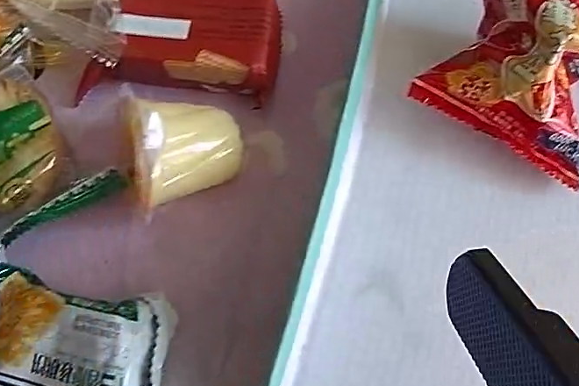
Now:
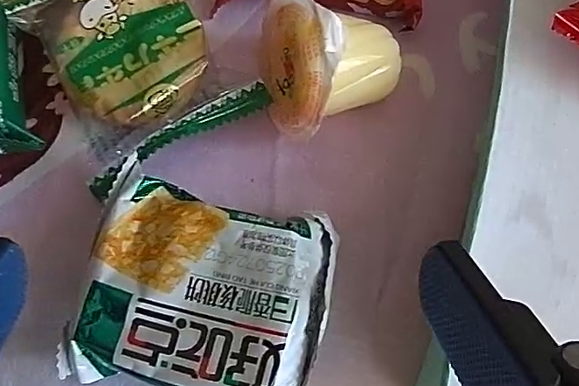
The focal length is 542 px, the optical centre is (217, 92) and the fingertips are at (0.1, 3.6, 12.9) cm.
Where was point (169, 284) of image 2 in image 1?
[17, 359]
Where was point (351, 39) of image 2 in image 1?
[190, 126]
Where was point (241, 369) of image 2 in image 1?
out of view
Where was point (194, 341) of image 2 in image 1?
out of view
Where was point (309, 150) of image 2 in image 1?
[158, 232]
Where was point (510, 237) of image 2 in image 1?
[356, 312]
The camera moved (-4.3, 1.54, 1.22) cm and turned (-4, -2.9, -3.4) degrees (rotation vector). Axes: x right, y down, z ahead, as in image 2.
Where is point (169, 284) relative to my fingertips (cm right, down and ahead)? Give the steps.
Same point in image 1: (17, 359)
Lens distortion: too large to triangulate
Depth ≈ 13.3 cm
Right of the camera ≈ -1.3 cm
Down from the camera ≈ 4.9 cm
From the fingertips = (right, down, depth) - fingertips = (-1.3, 4.9, 13.3) - (0.1, 3.6, 12.9) = (-1.4, 1.3, 0.4) cm
If I closed now, would that point be between the fingertips? maybe
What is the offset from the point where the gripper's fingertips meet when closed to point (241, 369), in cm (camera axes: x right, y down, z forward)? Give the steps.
Same point in image 1: out of view, so can't triangulate
Depth ≈ 12.0 cm
Right of the camera ≈ 0.6 cm
Down from the camera ≈ 6.8 cm
From the fingertips = (right, down, depth) - fingertips = (0.6, 6.8, 12.0) - (0.1, 3.6, 12.9) = (0.5, 3.2, -0.9) cm
If I closed now, would that point be between the fingertips? no
